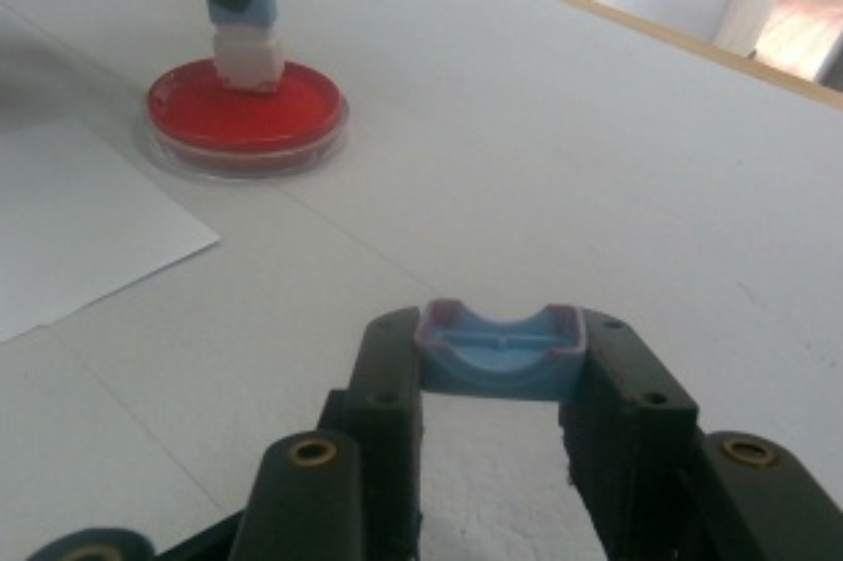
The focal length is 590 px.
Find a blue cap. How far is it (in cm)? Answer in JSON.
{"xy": [497, 350], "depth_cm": 8.1}
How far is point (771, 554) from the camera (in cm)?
4.8
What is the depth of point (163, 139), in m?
0.21
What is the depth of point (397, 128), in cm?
26.4
